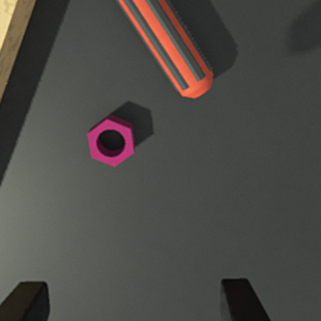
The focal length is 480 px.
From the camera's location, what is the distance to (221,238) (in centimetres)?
20.0

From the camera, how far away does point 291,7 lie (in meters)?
0.171

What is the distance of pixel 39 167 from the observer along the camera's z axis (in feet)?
0.622

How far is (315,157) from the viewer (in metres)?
0.189

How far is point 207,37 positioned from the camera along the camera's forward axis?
0.571 feet

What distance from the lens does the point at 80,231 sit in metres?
0.199

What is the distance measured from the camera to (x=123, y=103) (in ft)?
0.596
